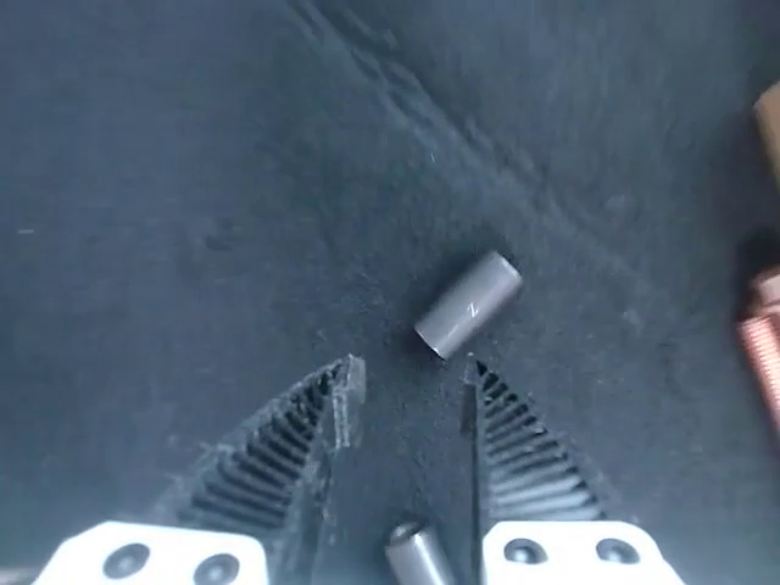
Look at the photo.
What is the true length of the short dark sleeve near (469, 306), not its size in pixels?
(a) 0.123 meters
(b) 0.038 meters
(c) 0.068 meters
(b) 0.038 meters

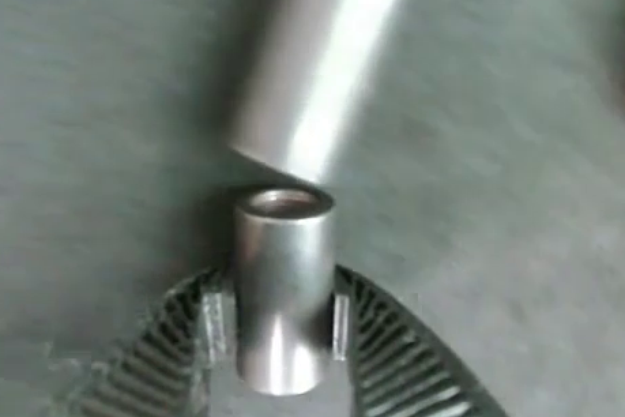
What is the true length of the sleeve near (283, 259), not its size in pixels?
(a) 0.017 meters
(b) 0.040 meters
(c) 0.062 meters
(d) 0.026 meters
(b) 0.040 meters

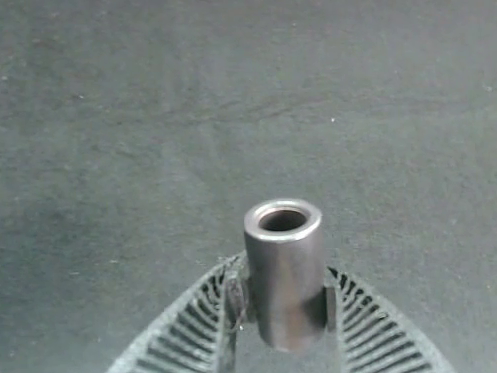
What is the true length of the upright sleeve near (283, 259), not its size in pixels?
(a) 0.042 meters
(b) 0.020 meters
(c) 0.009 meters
(a) 0.042 meters

